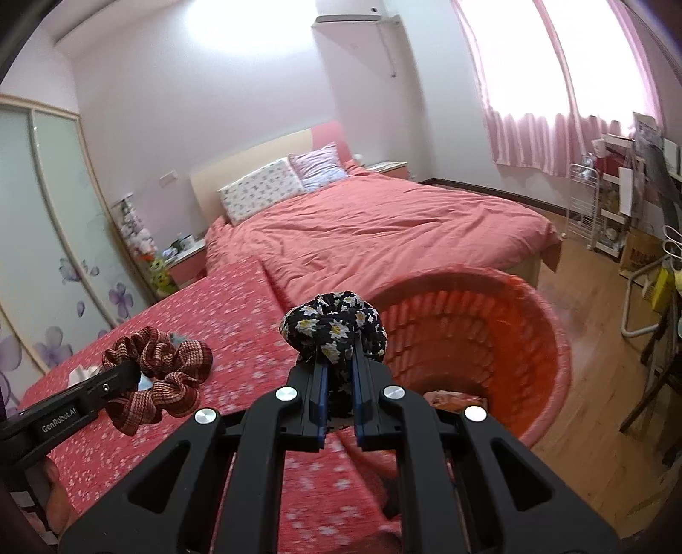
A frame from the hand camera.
Could you estimate how far the spot at (510, 190) is from the camera? Round it.
The depth is 7 ft.
How far off is the orange basket located at (541, 341) from the spot at (167, 208)? Round it.
Roughly 8 ft.
How far off is the spot at (369, 115) from whoever took this picture? Round it.
The depth is 8 ft.
Looking at this photo, what's the depth of the spot at (468, 153)? Round it.
It's 7 ft away.
What's the depth to the spot at (461, 194)? Round it.
Approximately 4 ft.
Measure the straight-line distance from the spot at (342, 313) to the spot at (510, 190). Round it.
Looks like 9 ft.
Tell me if the spot at (232, 361) is nearer to the camera than 0.6 ft. Yes or no?
no
